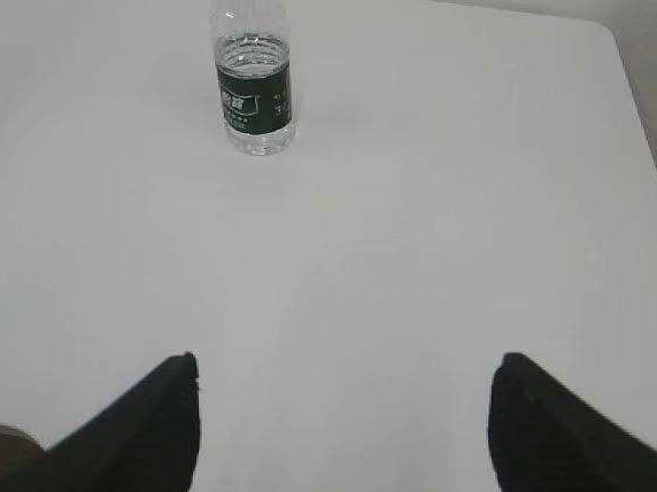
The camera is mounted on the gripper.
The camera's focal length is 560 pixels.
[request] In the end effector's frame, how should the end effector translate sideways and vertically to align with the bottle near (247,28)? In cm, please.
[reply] The gripper should go 6.2 cm left and 5.3 cm up.
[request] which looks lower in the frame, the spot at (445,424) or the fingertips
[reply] In the frame, the spot at (445,424) appears lower than the fingertips.
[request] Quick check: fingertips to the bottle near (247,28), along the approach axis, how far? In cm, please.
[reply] 34.3 cm forward.
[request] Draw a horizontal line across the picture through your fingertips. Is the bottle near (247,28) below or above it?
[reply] The bottle near (247,28) appears above the fingertips in the picture.
